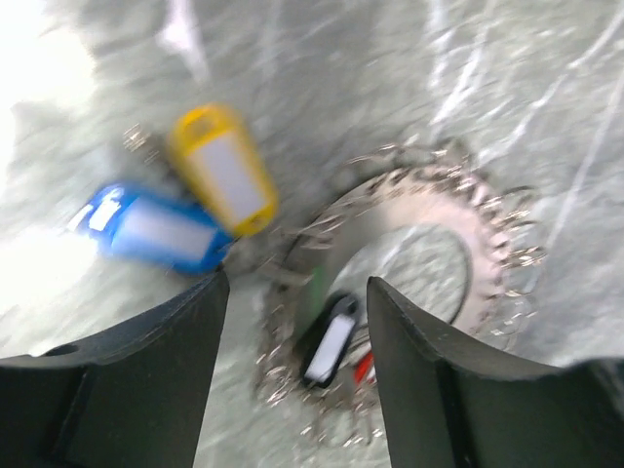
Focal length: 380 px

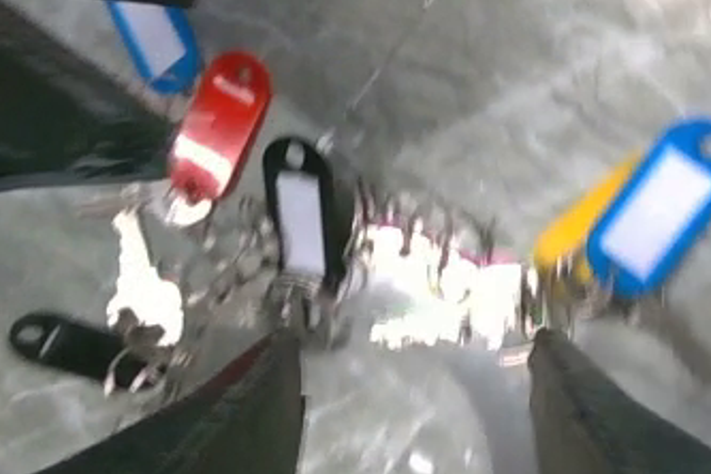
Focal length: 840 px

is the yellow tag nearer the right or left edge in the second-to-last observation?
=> Left
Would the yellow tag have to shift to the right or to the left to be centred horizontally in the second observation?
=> Left
